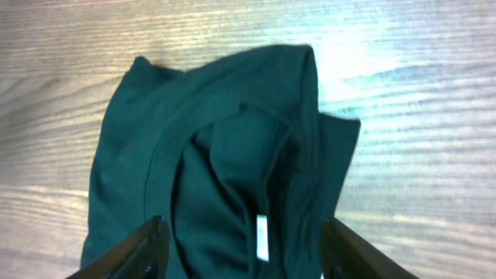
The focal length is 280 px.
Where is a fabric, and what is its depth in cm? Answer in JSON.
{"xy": [223, 152], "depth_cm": 23.0}
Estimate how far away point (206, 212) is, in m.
0.23
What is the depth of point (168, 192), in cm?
23.2
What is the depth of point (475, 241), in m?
0.21
